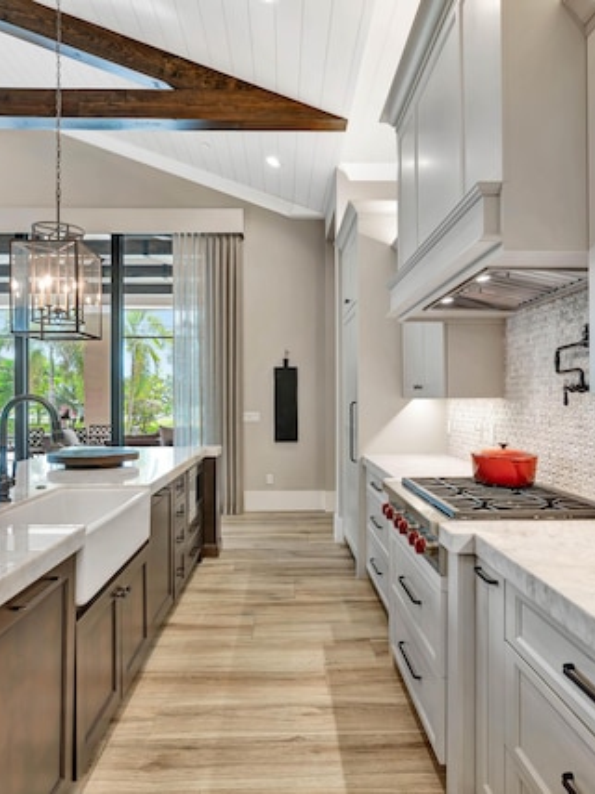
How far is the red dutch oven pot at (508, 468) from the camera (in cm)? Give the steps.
Endpoints: (471, 459), (537, 467)
True size ~ 26.5 cm
Size in pixels = sqrt((537 - 471)**2 + (467 - 459)**2) = 66 px
Focal length ~ 580 px
Depth = focal length * true size / size in pixels = 580 * 26.5 / 66 = 232.9 cm
